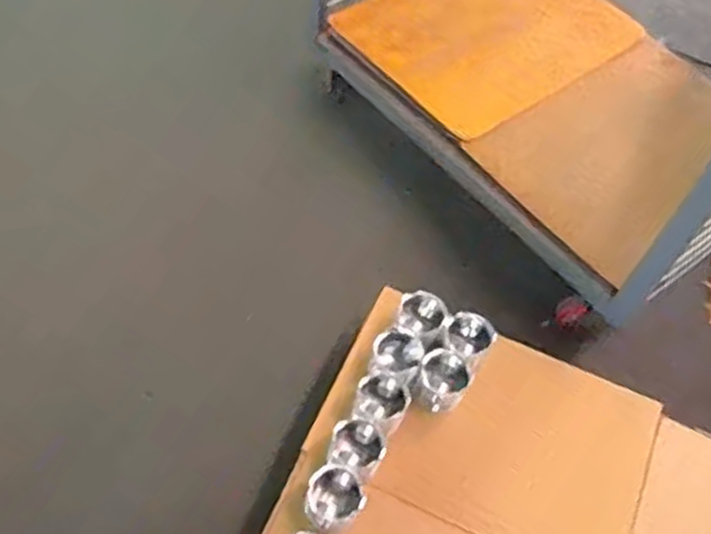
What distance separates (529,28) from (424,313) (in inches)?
36.84

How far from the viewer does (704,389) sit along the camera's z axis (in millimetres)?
1856

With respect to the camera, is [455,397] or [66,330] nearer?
[455,397]

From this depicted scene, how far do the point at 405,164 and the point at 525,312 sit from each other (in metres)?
0.55

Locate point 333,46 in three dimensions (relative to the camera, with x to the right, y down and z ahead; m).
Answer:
(-0.057, -0.555, 1.873)

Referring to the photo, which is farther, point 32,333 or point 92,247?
point 92,247

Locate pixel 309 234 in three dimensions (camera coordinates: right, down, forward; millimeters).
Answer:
(-141, -99, 2291)

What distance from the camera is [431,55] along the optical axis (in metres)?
1.99

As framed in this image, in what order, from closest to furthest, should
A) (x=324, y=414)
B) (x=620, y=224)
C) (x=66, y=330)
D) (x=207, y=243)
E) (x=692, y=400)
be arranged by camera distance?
(x=324, y=414) < (x=620, y=224) < (x=692, y=400) < (x=66, y=330) < (x=207, y=243)

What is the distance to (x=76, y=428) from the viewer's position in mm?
2056

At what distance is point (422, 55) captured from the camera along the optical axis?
6.526 ft

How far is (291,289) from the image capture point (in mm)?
2321

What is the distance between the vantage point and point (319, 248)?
2.29 meters

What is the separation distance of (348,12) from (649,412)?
48.41 inches

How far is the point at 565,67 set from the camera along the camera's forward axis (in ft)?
6.34

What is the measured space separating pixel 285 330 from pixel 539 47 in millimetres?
1098

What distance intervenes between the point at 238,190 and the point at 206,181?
0.10m

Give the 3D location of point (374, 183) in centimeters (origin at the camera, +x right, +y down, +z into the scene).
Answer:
(5.5, -24.9, 223.7)

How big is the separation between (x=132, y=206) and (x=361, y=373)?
1305 mm

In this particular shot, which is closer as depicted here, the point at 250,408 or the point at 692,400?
the point at 692,400

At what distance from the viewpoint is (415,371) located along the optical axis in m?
1.40

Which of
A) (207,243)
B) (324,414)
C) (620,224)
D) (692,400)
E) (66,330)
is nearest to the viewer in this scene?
(324,414)

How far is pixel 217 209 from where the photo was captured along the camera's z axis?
233.4 cm
